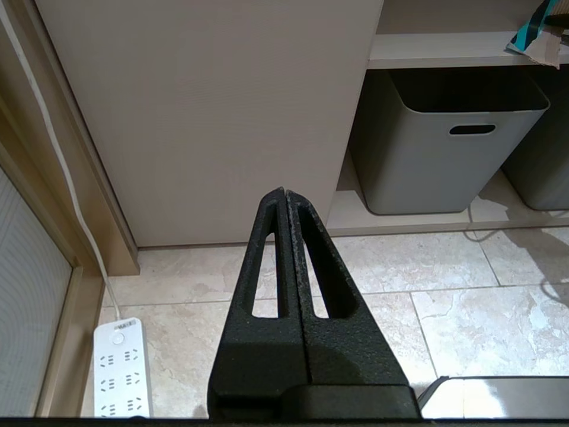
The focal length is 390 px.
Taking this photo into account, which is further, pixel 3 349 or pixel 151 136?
pixel 151 136

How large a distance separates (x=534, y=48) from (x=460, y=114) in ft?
0.420

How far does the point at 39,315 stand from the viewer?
0.534m

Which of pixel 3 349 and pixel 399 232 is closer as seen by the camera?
pixel 3 349

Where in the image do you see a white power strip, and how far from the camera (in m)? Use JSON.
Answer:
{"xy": [121, 370], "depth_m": 0.651}

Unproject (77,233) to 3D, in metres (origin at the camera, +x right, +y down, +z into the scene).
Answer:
(-0.359, 0.034, 0.635)

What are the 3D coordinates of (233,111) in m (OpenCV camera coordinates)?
(-0.077, -0.149, 0.559)

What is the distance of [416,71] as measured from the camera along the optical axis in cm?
85.9

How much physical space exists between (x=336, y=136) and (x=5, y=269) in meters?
0.507

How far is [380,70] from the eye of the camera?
2.402 feet

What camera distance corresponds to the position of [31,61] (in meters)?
0.405

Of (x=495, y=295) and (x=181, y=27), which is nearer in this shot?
(x=181, y=27)

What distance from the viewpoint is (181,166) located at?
2.068 ft

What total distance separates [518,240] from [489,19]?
1.681 ft

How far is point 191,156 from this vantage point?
617mm

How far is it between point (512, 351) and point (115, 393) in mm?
736

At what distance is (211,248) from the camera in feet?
2.772

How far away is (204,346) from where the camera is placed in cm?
71.9
